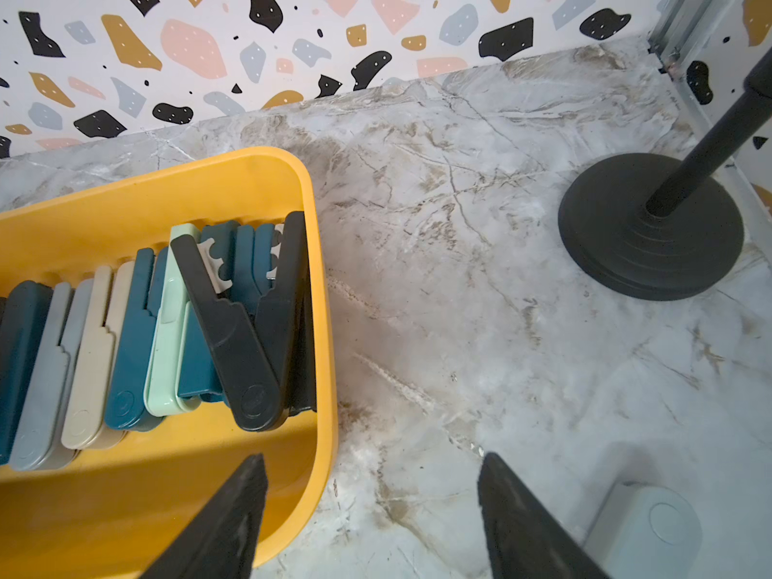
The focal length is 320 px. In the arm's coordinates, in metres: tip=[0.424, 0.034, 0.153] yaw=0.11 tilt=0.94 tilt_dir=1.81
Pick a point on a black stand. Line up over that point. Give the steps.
Black stand: pixel (651, 224)
Going straight down, the gripper lands at: (410, 468)
Gap right in the picture ~ 0.178 m
Gap up in the picture ~ 0.145 m
Picture right, in the arm's axes = (cos(yaw), sin(yaw)) = (cos(0.11), sin(0.11)) = (0.994, 0.110)
Picture up, in the arm's axes = (-sin(yaw), cos(yaw)) = (-0.110, 0.994)
Move = gap right * picture right + gap up * picture up = 0.178 * (0.994, 0.110) + 0.145 * (-0.110, 0.994) = (0.161, 0.164) m
New position = tip + move = (0.424, 0.034) + (0.161, 0.164) = (0.585, 0.198) m
Length of the move = sqrt(0.161**2 + 0.164**2) = 0.230 m
Lined up to begin with (within 0.02 m)? 0.230 >= 0.02, so no
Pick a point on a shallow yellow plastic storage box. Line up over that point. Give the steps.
Shallow yellow plastic storage box: pixel (88, 519)
Going straight down, the gripper lands at: (410, 468)
Gap right in the picture ~ -0.232 m
Gap up in the picture ~ -0.035 m
Picture right, in the arm's axes = (cos(yaw), sin(yaw)) = (cos(0.11), sin(0.11)) = (0.994, 0.110)
Picture up, in the arm's axes = (-sin(yaw), cos(yaw)) = (-0.110, 0.994)
Move = gap right * picture right + gap up * picture up = -0.232 * (0.994, 0.110) + (-0.035) * (-0.110, 0.994) = (-0.227, -0.060) m
New position = tip + move = (0.424, 0.034) + (-0.227, -0.060) = (0.197, -0.026) m
Length of the move = sqrt((-0.227)**2 + (-0.060)**2) = 0.235 m
Lined up to begin with (within 0.02 m)? 0.235 >= 0.02, so no
